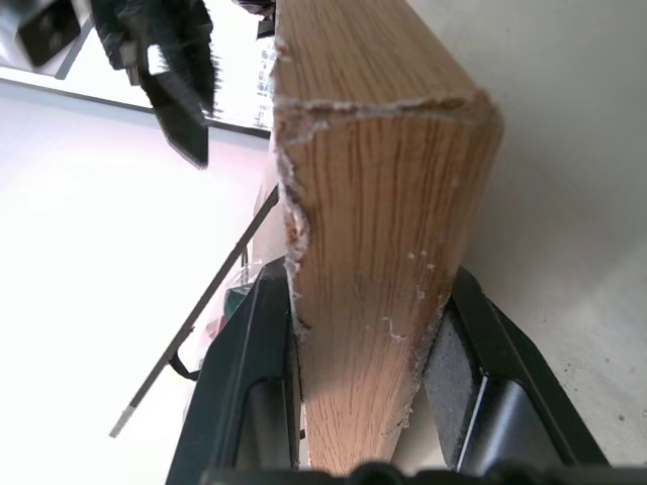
How far into the scene is the spot at pixel [308, 290], counting from the camera?
1: 3.6 centimetres 2: 2.0 centimetres 3: 6.4 centimetres
3
Farther one, the spot at pixel [348, 71] or the spot at pixel [595, 383]?
1: the spot at pixel [595, 383] 2: the spot at pixel [348, 71]
1
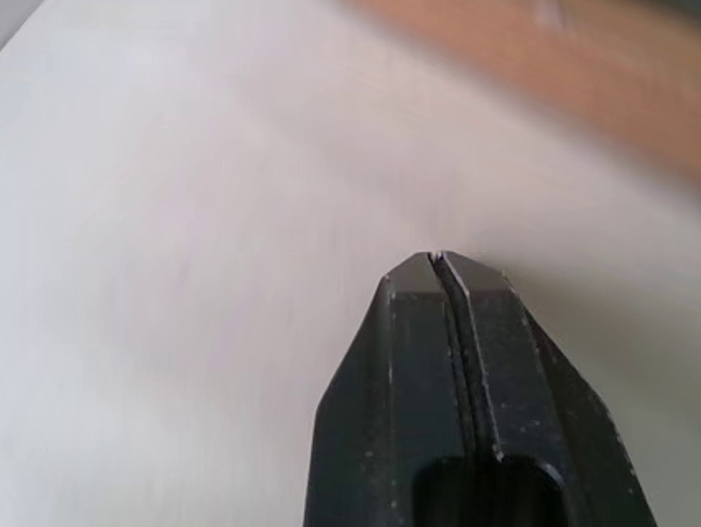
How far into the scene is the spot at pixel [443, 405], counting from the camera?
1: 6.3 centimetres 2: 11.6 centimetres
1
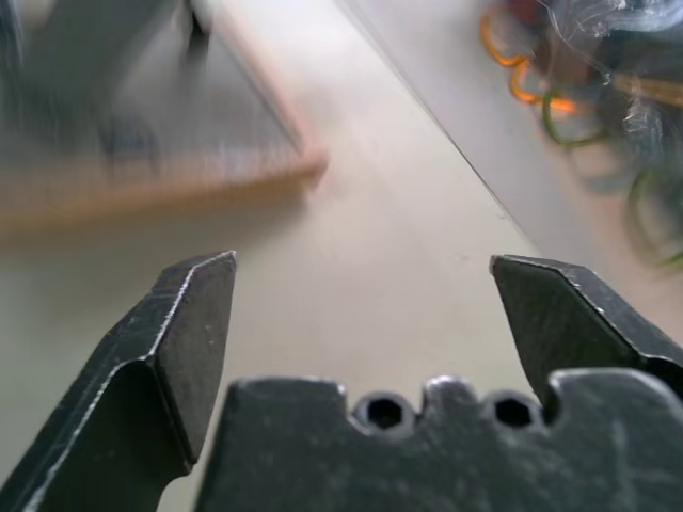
How far into the scene is the spot at pixel [440, 494], counting from the camera?
1: 4.5 centimetres 2: 9.7 centimetres
1
